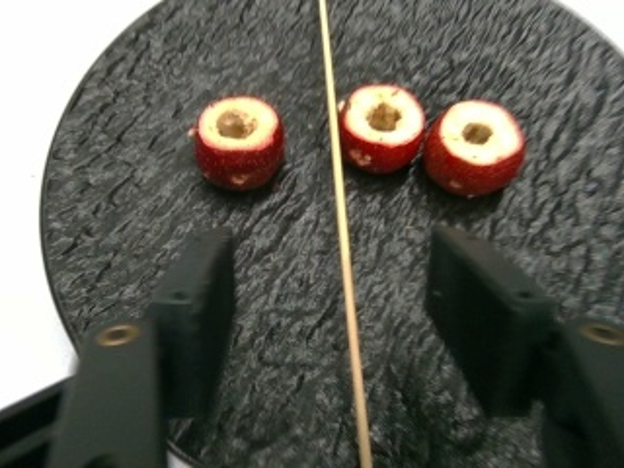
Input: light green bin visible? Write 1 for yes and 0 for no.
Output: 0
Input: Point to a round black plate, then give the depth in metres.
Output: (x=127, y=195), 0.14m
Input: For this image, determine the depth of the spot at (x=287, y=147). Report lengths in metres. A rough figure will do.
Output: Maybe 0.16m.
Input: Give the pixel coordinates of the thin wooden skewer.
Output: (x=332, y=125)
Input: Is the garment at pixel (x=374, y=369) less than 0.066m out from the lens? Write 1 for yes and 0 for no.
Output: I can't find the garment in this picture.
